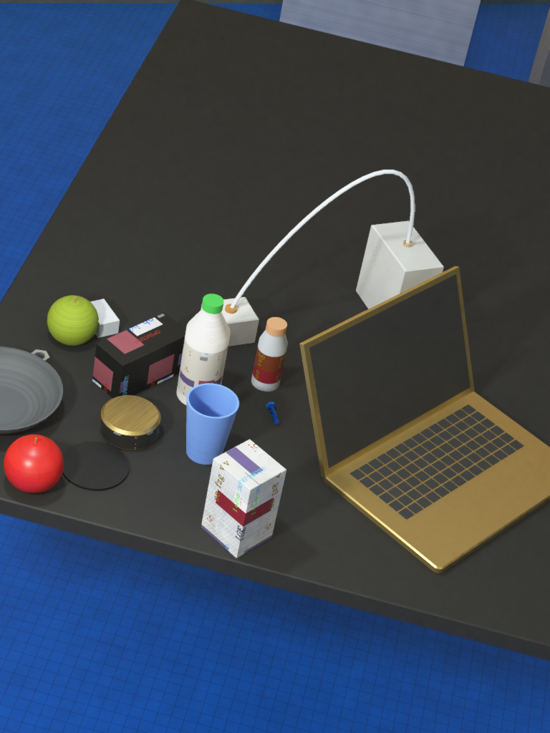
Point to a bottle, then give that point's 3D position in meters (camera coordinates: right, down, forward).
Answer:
(270, 356), at (-0.007, -0.015, 2.388)

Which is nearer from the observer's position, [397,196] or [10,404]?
[10,404]

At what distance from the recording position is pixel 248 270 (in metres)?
2.66

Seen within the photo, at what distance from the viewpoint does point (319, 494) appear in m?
2.28

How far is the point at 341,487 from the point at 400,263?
1.351 feet

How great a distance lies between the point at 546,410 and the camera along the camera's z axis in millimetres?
2501

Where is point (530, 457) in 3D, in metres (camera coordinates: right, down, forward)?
(0.376, 0.133, 2.392)

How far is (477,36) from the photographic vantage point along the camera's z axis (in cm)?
525.5

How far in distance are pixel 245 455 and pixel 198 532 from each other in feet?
0.45

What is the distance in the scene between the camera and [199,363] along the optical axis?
2.32 metres

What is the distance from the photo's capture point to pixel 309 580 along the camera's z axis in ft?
7.05

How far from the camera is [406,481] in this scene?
2309mm

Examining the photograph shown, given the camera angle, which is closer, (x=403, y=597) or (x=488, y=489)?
(x=403, y=597)

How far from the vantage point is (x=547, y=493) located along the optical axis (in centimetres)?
233.6

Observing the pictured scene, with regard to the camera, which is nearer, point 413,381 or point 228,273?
point 413,381

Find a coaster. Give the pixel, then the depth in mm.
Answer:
[94, 466], 2246 mm

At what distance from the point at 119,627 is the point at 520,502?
1.09 m

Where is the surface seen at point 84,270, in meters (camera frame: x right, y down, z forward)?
(-0.304, -0.152, 2.589)

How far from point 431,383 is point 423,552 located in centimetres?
31.2
